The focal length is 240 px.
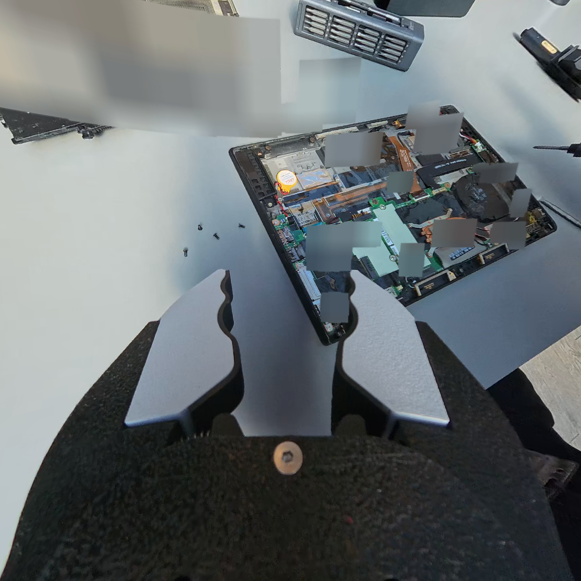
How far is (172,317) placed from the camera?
0.298 feet

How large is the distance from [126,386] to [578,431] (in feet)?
5.71

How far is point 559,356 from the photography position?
116.7 cm

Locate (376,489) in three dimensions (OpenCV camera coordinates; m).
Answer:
(0.016, 0.036, 0.045)

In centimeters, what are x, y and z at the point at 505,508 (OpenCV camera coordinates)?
(4.0, 4.1, 4.5)

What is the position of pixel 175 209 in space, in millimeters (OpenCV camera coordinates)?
(-104, -73, 221)

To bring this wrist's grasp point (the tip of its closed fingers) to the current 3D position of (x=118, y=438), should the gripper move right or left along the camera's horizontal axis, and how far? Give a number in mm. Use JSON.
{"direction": "left", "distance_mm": 39}

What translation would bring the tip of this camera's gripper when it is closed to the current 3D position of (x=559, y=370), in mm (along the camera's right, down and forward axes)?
(1263, 385, 998)

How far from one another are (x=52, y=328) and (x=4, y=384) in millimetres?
41

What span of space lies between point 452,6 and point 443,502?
0.69 m

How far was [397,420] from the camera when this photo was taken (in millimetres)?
60

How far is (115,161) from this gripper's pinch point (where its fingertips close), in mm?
212

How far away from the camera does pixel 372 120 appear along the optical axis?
11.74 inches

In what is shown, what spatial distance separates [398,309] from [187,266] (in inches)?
6.80

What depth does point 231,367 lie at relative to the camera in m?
0.07

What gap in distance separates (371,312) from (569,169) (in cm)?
48.7

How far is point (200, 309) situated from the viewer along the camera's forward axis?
9.5 centimetres

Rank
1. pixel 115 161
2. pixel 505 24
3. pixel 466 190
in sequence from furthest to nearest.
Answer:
pixel 505 24 → pixel 466 190 → pixel 115 161

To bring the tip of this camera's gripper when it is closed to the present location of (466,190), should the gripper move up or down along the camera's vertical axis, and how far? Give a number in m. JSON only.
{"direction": "up", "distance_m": 0.105}

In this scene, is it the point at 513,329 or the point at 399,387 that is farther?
the point at 513,329

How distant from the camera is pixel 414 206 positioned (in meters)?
0.26

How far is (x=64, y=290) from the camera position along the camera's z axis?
0.18 m

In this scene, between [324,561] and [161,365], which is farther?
[161,365]

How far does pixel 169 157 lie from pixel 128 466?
0.27 m

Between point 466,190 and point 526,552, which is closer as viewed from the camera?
point 526,552

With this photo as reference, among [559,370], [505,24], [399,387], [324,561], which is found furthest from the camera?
[559,370]

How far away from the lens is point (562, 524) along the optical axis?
7.96 inches
